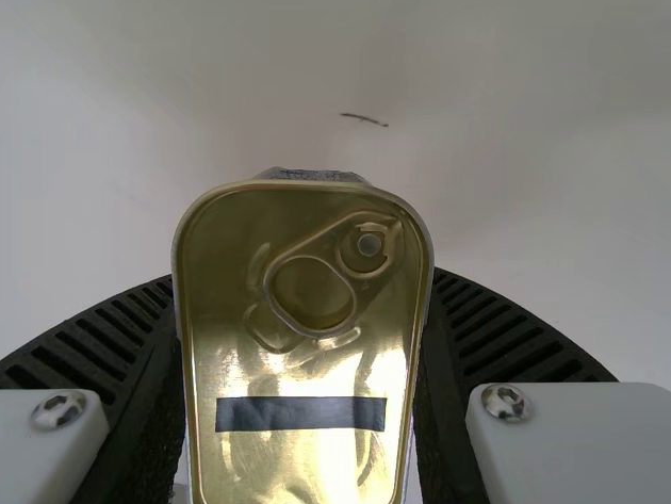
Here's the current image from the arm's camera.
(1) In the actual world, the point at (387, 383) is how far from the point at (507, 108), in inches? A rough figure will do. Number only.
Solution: 6
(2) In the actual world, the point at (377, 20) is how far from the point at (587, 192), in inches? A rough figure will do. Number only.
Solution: 5
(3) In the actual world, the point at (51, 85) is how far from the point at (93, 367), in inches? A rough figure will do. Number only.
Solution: 8
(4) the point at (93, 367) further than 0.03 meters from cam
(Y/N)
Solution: Y
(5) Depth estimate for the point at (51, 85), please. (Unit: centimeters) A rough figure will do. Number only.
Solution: 21
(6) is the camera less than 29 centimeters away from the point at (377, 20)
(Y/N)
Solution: Y
